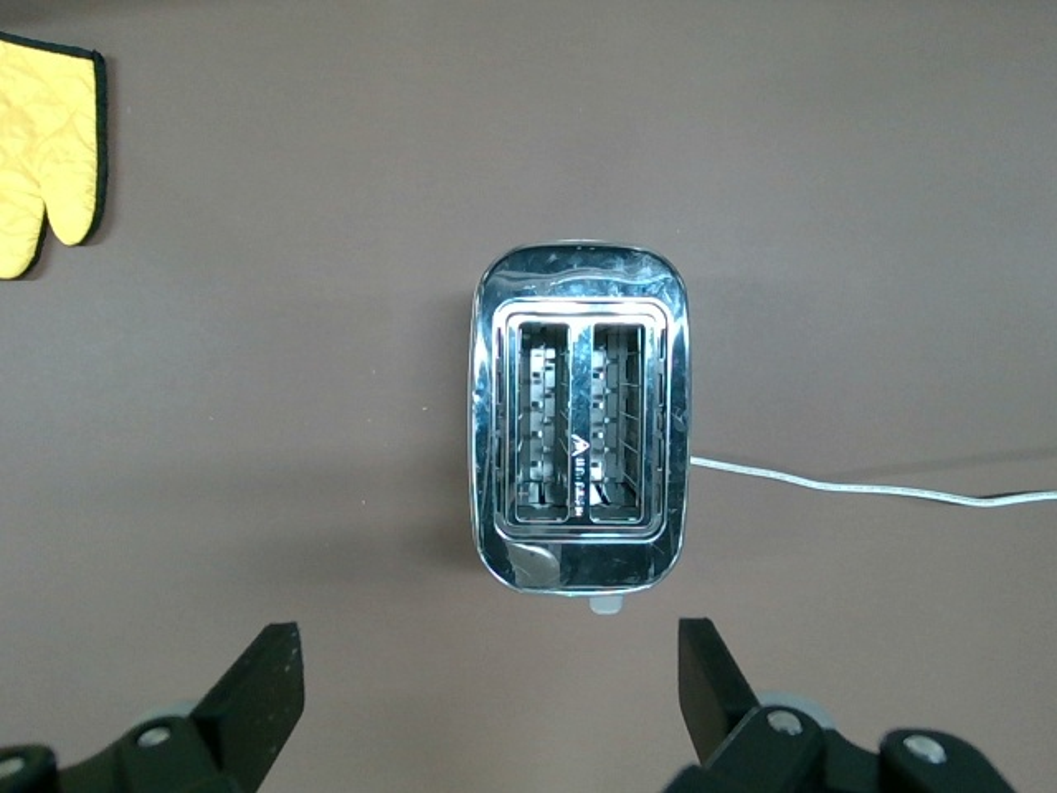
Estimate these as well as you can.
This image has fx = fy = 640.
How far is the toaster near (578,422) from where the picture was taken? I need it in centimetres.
The distance from the camera to the toaster near (578,422) is 44.5 cm.
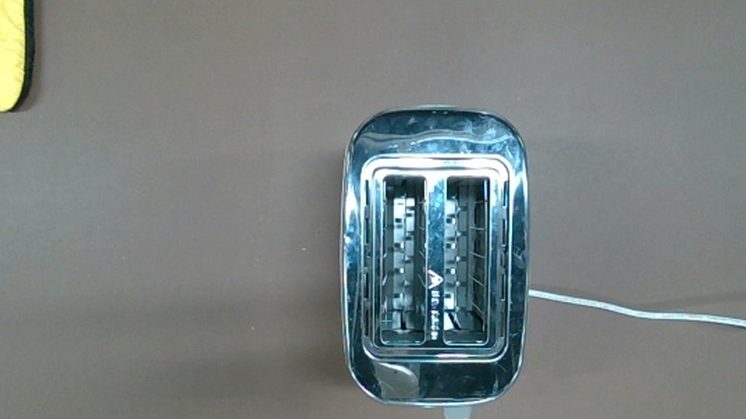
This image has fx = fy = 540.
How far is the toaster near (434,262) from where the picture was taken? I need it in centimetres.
The distance from the camera to the toaster near (434,262) is 44.2 cm.
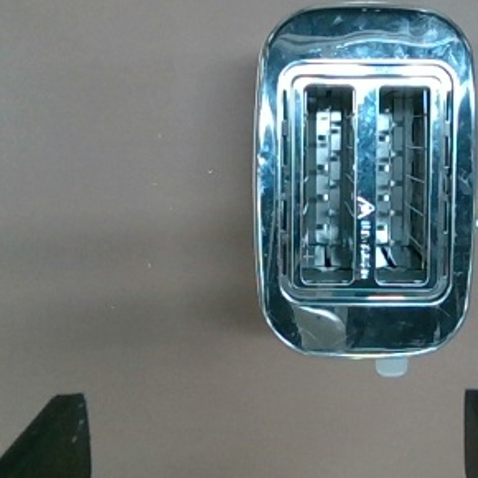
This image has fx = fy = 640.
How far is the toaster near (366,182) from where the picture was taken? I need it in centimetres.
The distance from the camera to the toaster near (366,182) is 44.2 cm.
